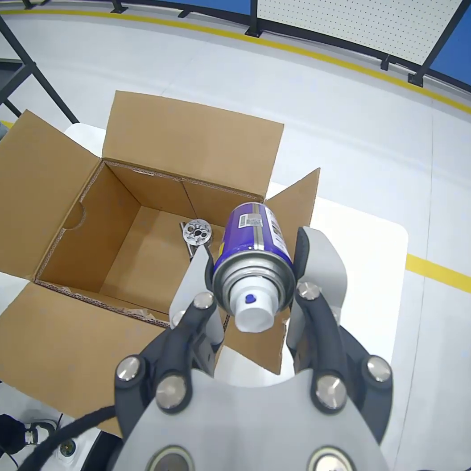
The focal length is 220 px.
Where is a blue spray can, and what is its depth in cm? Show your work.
Position in the image: (253, 242)
Edges: (213, 281), (289, 254)
Span in pixels = √((289 - 213)² + (281 - 254)²) = 81 px
Physical span ≈ 4.0 cm
Distance from the camera = focal length × physical span / span in pixels = 220 × 4.0 / 81 = 10.9 cm
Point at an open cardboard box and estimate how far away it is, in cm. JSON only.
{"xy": [27, 187], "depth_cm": 30.7}
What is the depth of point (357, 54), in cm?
184.3
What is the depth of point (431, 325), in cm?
106.5
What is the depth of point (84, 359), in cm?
26.1
